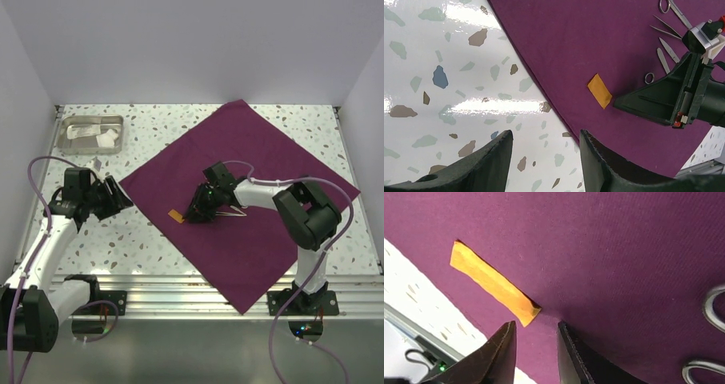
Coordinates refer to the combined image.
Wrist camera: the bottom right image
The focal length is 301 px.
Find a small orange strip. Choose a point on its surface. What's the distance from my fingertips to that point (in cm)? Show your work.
Where the fingertips would meet: at (536, 329), depth ≈ 14.9 cm
Small orange strip: at (494, 283), depth ≈ 15.8 cm
Ahead = object depth - fingertip depth = 15.8 - 14.9 = 0.9 cm
Right of the fingertips ≈ -2.2 cm
Down from the fingertips ≈ -2.3 cm
Distance = √(ahead² + right² + down²) = √(0.9² + (-2.2)² + (-2.3)²) = 3.3 cm
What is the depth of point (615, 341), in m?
0.125
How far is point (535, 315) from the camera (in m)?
0.155
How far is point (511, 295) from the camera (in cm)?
15.5
